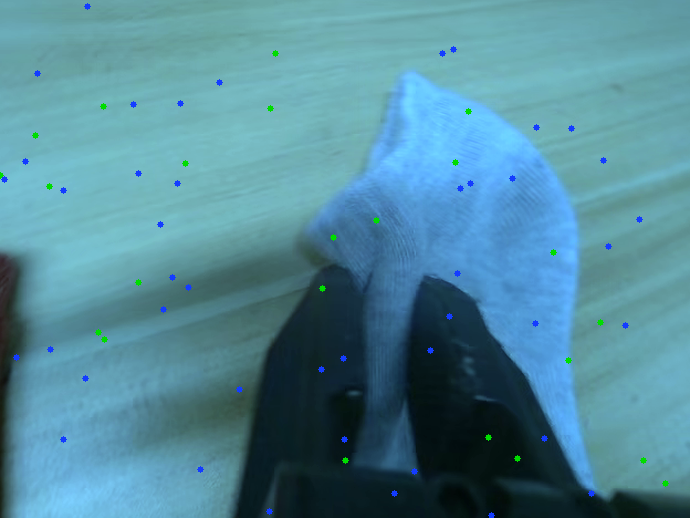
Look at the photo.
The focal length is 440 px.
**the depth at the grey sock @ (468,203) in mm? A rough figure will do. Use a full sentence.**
The grey sock @ (468,203) has a depth from the camera of 114 millimetres.

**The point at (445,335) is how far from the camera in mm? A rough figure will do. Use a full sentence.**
Seen from the camera, the point at (445,335) lies at a depth of 73 millimetres.

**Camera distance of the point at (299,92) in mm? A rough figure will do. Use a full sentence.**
The z-distance from the camera to the point at (299,92) is 133 millimetres.

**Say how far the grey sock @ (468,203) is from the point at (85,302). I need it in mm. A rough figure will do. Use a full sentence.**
The distance from the grey sock @ (468,203) to the point at (85,302) is 98 millimetres.

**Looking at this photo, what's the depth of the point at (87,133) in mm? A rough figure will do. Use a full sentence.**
The estimated depth of the point at (87,133) from the camera is 117 millimetres.

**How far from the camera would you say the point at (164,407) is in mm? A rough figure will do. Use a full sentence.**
From the lens, the point at (164,407) is about 97 millimetres away.

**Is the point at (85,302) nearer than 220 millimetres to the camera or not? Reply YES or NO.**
YES

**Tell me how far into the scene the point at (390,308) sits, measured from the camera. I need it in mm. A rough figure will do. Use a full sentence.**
The point at (390,308) sits 86 millimetres from the camera.

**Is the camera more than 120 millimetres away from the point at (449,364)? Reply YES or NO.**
NO

